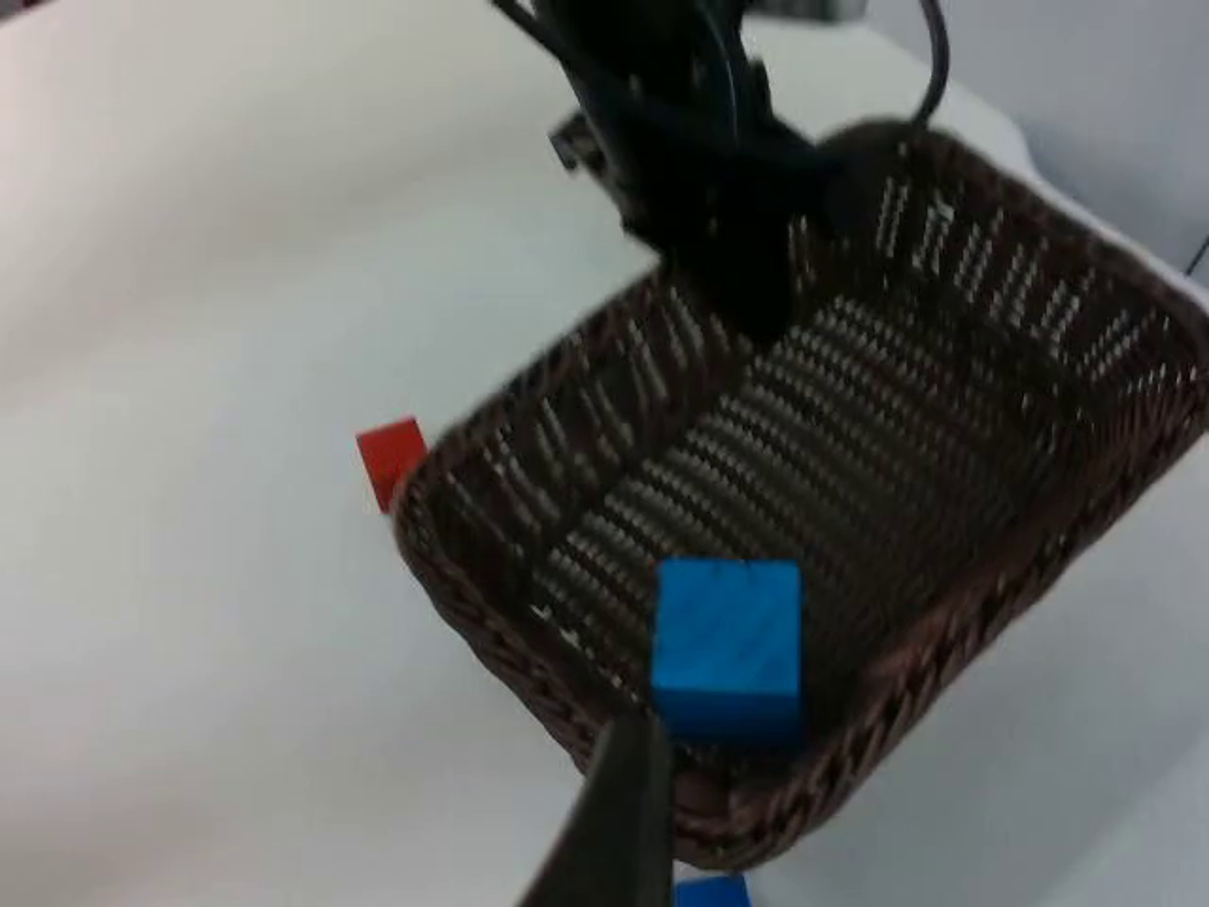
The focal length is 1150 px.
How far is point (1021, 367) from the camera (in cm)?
55.8
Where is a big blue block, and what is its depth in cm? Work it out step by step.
Pixel: (728, 615)
Edge pixels: (727, 562), (727, 743)
Apparent size = 743 − 562 = 181 px
Physical size ≈ 7.3 cm
Distance from the camera = focal length × physical size / apparent size = 1150 × 7.3 / 181 = 46.4 cm
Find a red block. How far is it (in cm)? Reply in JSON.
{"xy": [391, 448], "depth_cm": 53.8}
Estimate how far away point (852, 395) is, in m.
0.570
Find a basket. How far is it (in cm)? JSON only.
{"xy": [979, 386], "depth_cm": 56.9}
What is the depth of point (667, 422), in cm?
54.4
